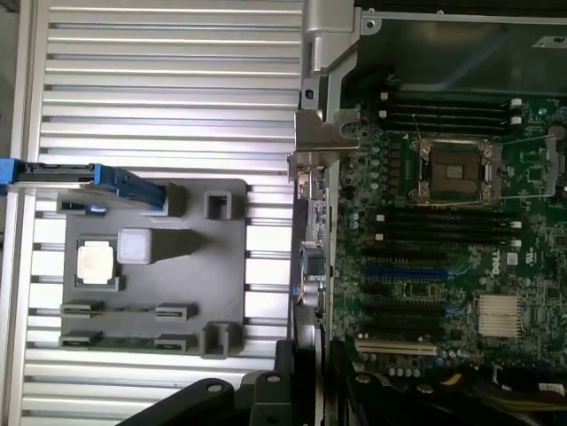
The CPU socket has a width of 8.7 cm.
